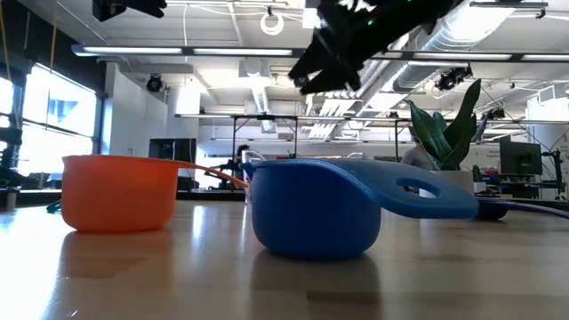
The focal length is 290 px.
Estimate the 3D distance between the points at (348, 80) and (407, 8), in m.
0.150
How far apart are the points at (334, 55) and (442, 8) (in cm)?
18.4
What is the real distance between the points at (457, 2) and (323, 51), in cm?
22.0
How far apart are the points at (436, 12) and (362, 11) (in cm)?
9.9
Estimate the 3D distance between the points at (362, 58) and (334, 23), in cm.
9.0
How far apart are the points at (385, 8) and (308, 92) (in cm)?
16.0
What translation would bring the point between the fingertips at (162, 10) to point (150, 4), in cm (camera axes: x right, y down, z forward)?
-1.7, -0.8, 0.1
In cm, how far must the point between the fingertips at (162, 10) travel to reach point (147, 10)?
2.2
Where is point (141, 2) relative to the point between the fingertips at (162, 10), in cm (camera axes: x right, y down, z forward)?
-2.8, -0.9, -0.4
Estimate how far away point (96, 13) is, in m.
0.450
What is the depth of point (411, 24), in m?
0.408
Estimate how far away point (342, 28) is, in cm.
34.9
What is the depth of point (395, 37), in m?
0.418
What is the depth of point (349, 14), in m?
0.419
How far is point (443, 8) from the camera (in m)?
0.419
